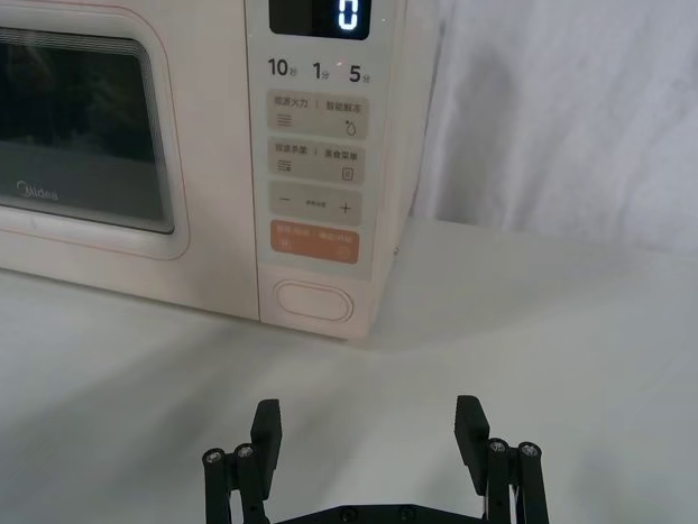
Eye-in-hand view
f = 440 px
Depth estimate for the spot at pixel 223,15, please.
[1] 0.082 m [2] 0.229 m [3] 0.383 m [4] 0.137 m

2

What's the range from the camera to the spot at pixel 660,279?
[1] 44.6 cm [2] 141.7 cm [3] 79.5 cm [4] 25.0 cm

1

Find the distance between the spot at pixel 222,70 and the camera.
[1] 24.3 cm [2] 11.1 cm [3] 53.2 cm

1

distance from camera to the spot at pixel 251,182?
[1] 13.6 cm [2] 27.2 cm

2

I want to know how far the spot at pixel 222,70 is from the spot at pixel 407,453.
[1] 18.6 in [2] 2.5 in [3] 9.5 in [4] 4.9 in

3

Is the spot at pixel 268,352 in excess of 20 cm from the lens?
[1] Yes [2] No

1

